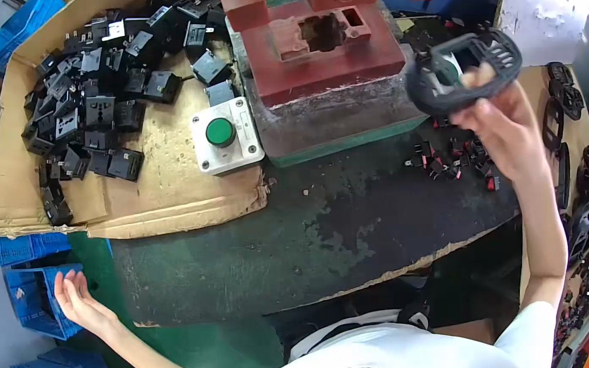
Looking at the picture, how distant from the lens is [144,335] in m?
1.319

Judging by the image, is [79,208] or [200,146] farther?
[79,208]

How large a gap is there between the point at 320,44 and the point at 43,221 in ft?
1.610

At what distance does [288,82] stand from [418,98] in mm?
108

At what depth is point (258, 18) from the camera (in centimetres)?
11.5

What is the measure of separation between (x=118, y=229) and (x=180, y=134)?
0.525 feet

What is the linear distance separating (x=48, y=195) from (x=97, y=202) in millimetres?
110

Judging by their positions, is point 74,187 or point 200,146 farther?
point 74,187

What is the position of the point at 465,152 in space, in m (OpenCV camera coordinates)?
(0.228, -0.039, 0.287)

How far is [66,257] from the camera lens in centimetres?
104.3

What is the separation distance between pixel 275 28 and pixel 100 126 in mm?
253

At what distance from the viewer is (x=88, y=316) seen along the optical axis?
0.253 meters

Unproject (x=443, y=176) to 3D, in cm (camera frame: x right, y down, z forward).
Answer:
(19.4, -0.9, 29.8)

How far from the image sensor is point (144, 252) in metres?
0.299

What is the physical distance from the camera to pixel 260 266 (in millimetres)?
299

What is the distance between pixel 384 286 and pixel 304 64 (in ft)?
1.249

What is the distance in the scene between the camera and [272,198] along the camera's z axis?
0.305 metres

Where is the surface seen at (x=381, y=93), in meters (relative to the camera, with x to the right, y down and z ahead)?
(0.091, -0.090, 0.244)

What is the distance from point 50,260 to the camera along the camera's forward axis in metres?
1.017

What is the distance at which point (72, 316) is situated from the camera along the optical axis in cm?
24.2
